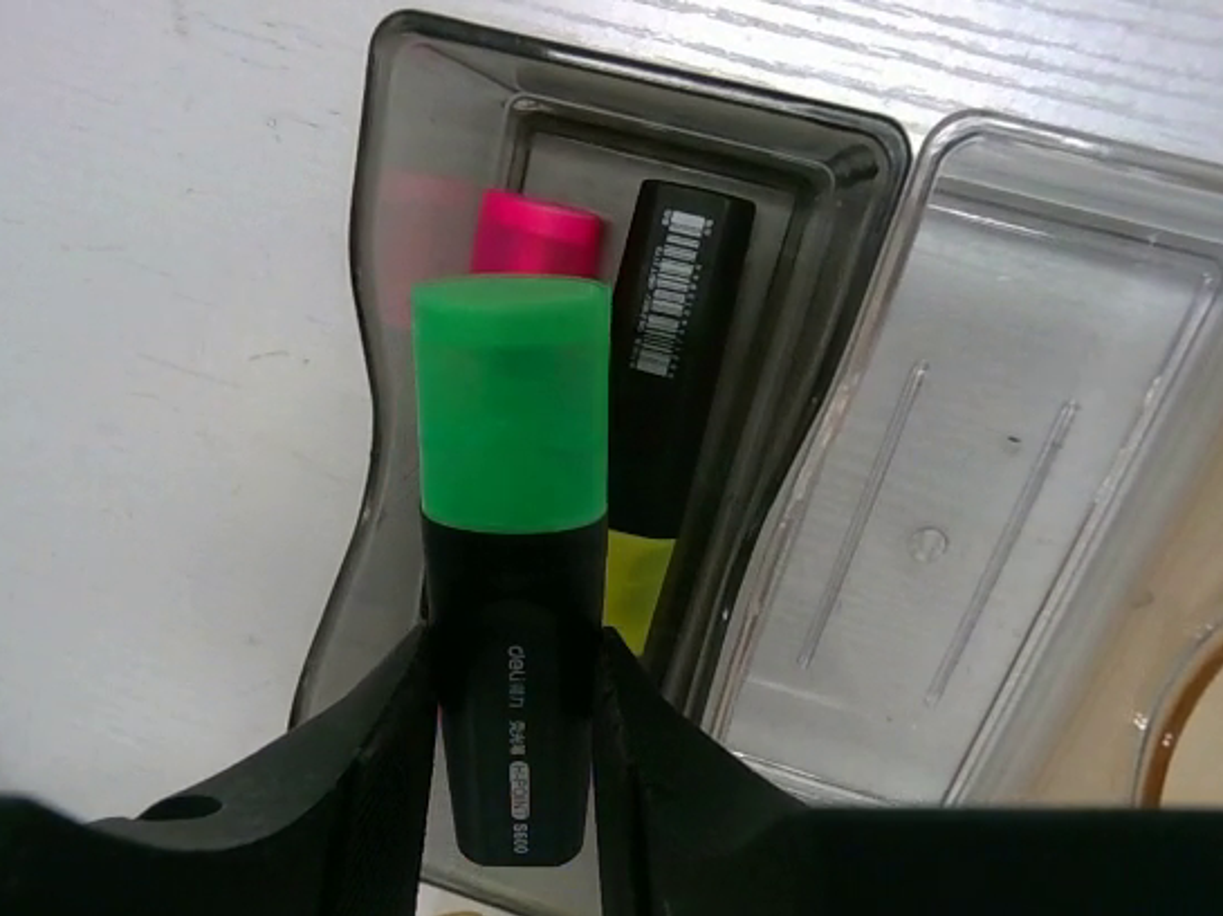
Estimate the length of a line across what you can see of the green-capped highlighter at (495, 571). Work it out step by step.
Real size ≈ 2.6 cm
Edge pixels: (427, 571), (602, 571)
Size in the image = 602 − 427 = 175 px
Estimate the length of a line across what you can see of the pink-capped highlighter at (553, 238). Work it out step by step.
Real size ≈ 2.7 cm
Edge pixels: (476, 229), (605, 245)
Size in the image = √((605 − 476)² + (245 − 229)²) = 130 px
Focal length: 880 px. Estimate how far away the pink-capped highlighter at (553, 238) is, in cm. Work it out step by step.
Distance = focal length × real size ÷ size in the image = 880 × 2.7 ÷ 130 = 18.3 cm
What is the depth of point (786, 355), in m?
0.190
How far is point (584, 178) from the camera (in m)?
0.189
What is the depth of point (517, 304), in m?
0.109
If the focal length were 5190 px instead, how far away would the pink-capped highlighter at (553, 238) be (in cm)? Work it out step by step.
Distance = focal length × real size ÷ size in the image = 5190 × 2.7 ÷ 130 = 107.8 cm
